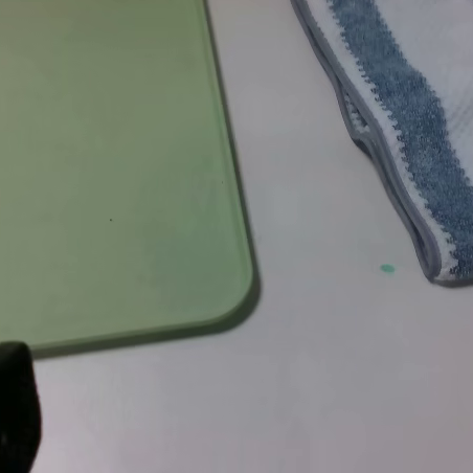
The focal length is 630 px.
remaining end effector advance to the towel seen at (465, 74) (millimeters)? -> 399 mm.
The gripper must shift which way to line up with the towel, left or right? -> Right.
